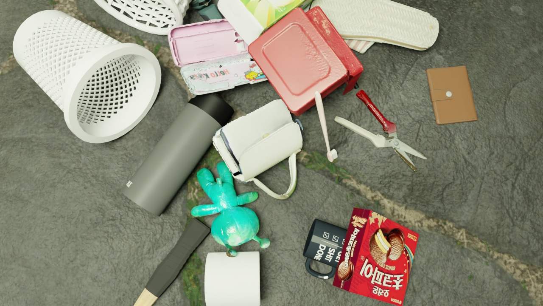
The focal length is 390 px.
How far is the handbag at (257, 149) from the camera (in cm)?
72.2
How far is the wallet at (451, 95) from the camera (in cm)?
80.2
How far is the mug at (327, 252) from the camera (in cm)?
70.9
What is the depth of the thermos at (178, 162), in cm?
73.0
